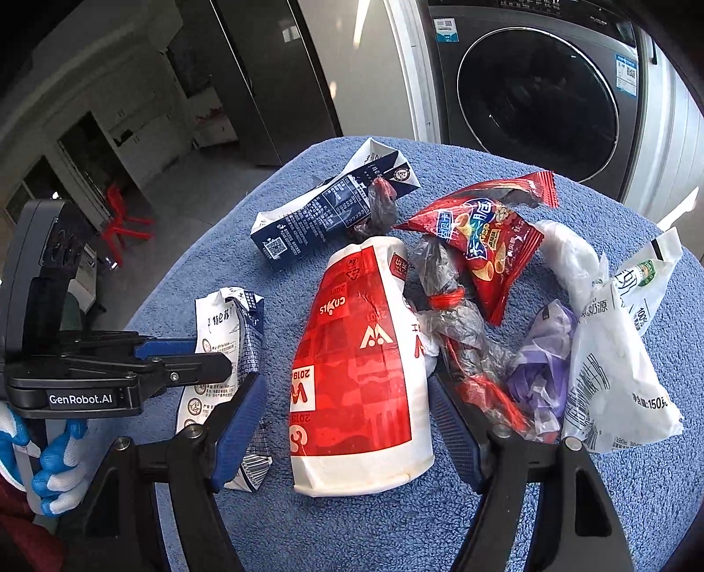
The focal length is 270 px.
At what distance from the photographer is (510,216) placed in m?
0.123

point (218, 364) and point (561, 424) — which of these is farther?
point (218, 364)

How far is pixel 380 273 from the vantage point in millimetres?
127

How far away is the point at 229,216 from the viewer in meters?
0.307

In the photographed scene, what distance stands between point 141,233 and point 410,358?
2.577 meters

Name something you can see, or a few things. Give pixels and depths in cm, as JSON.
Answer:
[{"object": "red cup", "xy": [361, 374], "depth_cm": 10.9}]

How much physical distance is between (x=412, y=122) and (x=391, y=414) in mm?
889

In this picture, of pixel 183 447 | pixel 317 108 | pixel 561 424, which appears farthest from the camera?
pixel 317 108

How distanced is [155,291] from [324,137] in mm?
1080

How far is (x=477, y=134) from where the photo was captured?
0.637 meters

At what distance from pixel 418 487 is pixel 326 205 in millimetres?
188

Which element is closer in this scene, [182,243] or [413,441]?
[413,441]

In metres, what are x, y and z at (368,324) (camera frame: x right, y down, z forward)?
(0.009, 0.008, 0.118)

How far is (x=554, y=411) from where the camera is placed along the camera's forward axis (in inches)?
3.28

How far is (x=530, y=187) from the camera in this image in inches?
4.26

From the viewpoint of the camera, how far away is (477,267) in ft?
0.423

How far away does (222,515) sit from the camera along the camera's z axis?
0.373 ft

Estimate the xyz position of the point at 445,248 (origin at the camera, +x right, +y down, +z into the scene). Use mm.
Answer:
(47, -28, 123)
